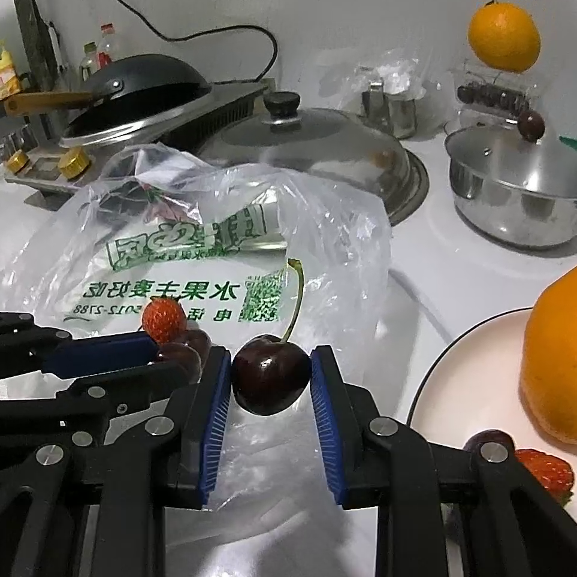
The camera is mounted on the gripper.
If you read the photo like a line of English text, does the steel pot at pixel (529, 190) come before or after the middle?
After.
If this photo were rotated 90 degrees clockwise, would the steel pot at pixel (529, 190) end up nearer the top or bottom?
Bottom.
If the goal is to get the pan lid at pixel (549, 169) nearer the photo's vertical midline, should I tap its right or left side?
Right.
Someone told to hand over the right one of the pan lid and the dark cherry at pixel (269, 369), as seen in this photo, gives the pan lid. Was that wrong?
No.
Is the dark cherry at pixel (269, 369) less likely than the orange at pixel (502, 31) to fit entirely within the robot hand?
No.
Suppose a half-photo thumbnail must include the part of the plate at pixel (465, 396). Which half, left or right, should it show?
Right.
